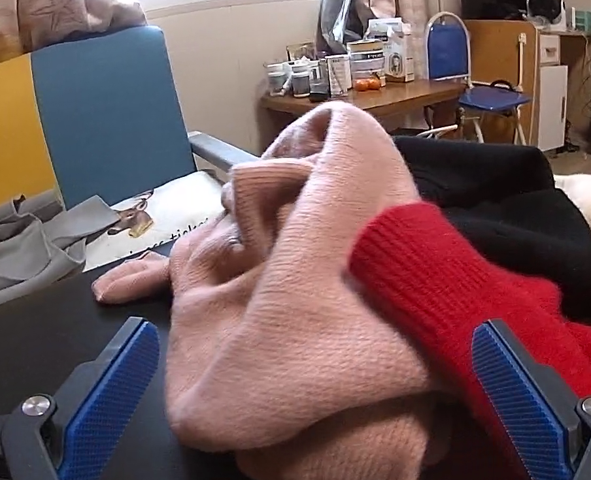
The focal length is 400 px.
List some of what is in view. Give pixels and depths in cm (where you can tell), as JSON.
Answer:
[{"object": "cluttered desk", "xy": [361, 96]}, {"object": "red garment", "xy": [479, 288], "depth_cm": 16.0}, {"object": "chair", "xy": [54, 125], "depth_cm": 84.3}]

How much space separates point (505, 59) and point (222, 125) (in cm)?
137.4

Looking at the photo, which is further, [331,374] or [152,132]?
[152,132]

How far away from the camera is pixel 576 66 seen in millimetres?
1836

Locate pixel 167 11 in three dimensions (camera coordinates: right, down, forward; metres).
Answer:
(-0.434, -0.742, 1.126)

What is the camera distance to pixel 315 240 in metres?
0.21

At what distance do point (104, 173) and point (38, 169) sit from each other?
17.8 cm

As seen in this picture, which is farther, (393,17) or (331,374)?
(393,17)

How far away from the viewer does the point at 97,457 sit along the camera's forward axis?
73 millimetres

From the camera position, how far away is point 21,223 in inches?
30.34

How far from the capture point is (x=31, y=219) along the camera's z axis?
2.618 feet

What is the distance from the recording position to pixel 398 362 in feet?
0.51

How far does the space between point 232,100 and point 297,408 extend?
134.0 cm

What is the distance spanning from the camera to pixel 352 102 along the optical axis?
113.4 cm

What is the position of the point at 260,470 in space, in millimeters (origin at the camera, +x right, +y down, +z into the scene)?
(-21, 134, 205)

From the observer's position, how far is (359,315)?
0.573ft

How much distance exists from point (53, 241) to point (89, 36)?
564mm

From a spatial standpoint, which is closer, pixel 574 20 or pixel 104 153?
pixel 104 153
